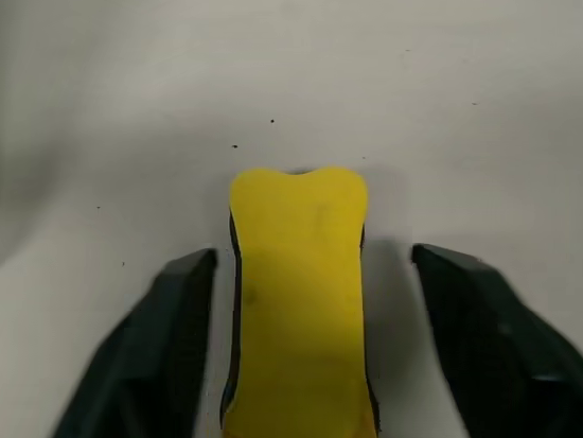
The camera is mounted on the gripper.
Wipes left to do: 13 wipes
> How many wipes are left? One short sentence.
There are 13 wipes left.
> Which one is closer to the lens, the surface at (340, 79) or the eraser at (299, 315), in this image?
the eraser at (299, 315)
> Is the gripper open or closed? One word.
Open
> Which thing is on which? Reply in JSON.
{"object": "yellow and black eraser-like object", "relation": "on", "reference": "pale surface"}
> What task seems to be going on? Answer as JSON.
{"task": "gripping the yellow eraser-like object"}
